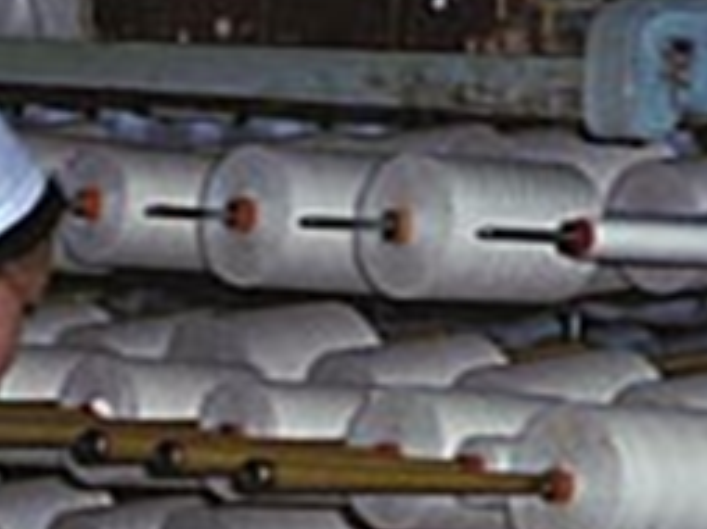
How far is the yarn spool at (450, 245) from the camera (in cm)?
316.2
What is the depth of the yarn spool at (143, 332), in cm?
384.8
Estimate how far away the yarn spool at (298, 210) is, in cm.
333.8
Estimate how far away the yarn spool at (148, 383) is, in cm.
354.1
